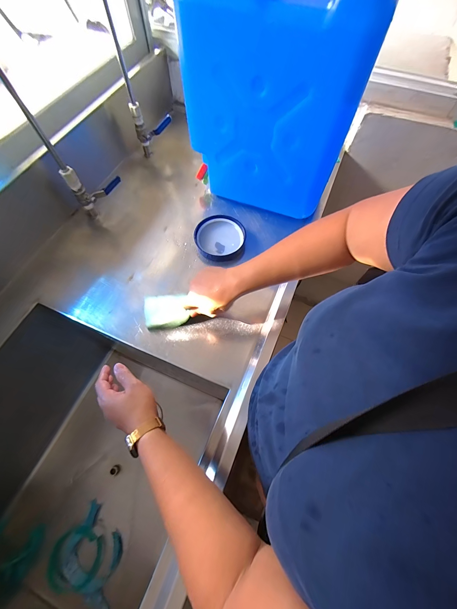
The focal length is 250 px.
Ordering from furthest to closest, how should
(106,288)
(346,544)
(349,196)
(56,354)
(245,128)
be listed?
(56,354)
(349,196)
(106,288)
(245,128)
(346,544)

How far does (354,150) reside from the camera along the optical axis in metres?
0.739

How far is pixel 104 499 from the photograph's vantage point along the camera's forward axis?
0.704m

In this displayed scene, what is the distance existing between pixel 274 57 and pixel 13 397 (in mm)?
1313

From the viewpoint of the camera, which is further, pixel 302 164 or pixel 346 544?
pixel 302 164

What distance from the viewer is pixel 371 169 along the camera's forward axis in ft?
2.502

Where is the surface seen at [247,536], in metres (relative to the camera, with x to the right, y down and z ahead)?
(0.020, 0.251, 0.268)

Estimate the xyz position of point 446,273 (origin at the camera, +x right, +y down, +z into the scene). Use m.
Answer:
(0.150, -0.021, 0.171)

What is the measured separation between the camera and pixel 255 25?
13.50 inches

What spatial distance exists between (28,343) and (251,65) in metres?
1.273

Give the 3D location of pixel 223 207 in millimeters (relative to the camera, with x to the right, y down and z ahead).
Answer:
(-15, -262, 671)

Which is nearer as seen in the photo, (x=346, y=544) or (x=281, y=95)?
(x=346, y=544)

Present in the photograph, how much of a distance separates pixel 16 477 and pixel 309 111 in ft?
4.219

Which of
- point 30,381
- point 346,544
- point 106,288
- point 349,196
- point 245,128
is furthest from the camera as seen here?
point 30,381

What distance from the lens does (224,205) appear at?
0.671 m

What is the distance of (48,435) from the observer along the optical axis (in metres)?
0.975

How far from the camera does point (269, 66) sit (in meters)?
0.374

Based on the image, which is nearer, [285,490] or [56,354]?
[285,490]

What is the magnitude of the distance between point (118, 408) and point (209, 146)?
1.774 feet

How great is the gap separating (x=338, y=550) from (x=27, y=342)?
4.369 feet

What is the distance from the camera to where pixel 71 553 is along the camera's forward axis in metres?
0.639

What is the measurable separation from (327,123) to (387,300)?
0.387 m

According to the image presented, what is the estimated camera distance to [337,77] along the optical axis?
370mm
